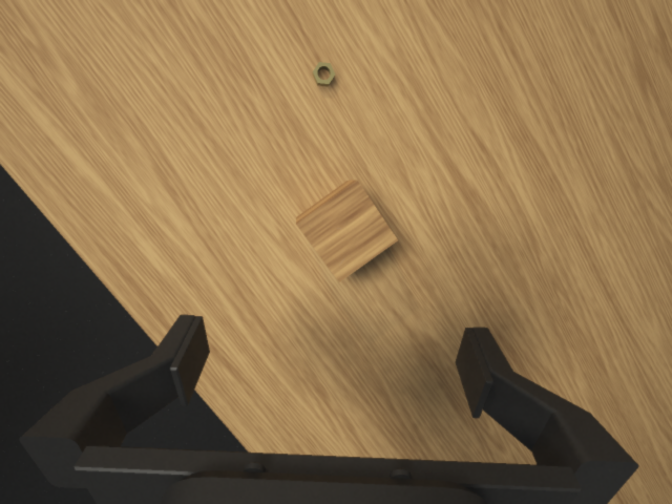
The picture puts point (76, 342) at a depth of 113.3 centimetres.
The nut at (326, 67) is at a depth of 24.4 centimetres.
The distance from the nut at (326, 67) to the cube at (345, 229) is 11.0 centimetres.
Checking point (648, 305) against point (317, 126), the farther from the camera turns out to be point (648, 305).
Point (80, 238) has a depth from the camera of 25.1 centimetres.
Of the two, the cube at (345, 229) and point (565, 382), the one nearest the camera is the cube at (345, 229).
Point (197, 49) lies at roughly 23.8 centimetres from the camera.
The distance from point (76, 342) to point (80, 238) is 111.4 centimetres.
